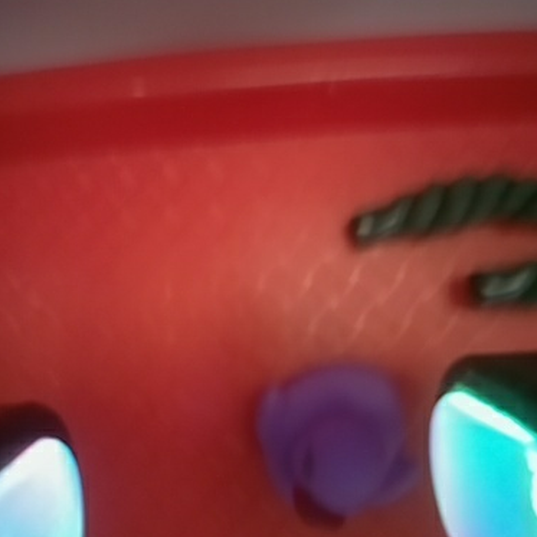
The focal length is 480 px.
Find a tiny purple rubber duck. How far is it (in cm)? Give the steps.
Pixel: (331, 425)
Edge pixels: (309, 371), (364, 509)
Size in pixels = sqrt((364 - 309)^2 + (509 - 371)^2) = 149 px
Actual size: about 3.4 cm
Distance = focal length * actual size / size in pixels = 480 * 3.4 / 149 = 11.0 cm
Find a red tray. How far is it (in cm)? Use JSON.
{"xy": [107, 242], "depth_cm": 11.5}
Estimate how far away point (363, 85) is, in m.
0.11
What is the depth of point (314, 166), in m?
0.12
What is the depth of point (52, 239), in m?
0.12
